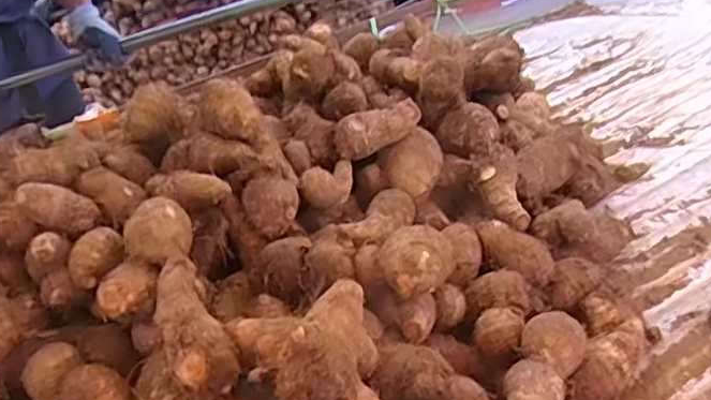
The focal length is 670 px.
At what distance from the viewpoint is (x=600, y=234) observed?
62.3cm

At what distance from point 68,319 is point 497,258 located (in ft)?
1.178

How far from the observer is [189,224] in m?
0.518

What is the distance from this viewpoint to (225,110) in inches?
22.75

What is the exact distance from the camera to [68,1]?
55.64 inches

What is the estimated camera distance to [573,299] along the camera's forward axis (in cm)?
59.7

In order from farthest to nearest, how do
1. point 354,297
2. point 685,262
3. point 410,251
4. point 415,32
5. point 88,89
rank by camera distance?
1. point 88,89
2. point 415,32
3. point 685,262
4. point 410,251
5. point 354,297

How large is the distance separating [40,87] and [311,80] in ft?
3.621

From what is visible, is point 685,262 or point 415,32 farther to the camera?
point 415,32

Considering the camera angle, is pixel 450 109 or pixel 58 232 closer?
pixel 58 232

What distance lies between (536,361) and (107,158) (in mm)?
407

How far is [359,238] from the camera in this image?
1.833 feet

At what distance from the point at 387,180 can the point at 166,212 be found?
216 millimetres

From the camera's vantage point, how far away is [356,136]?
61.5cm

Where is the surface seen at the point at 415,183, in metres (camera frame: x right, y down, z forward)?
(0.056, -0.015, 0.618)

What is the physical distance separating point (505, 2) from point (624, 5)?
23.9 cm

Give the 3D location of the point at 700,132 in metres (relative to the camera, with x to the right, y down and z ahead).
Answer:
(0.445, -0.087, 0.863)

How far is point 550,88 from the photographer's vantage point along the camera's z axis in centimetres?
98.7

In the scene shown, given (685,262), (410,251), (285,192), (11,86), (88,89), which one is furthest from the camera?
(88,89)

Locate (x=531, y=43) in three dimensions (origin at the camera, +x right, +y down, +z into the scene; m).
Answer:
(0.301, -0.268, 1.144)

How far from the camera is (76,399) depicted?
45.5cm

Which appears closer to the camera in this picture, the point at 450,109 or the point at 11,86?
the point at 450,109

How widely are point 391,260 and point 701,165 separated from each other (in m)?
0.512
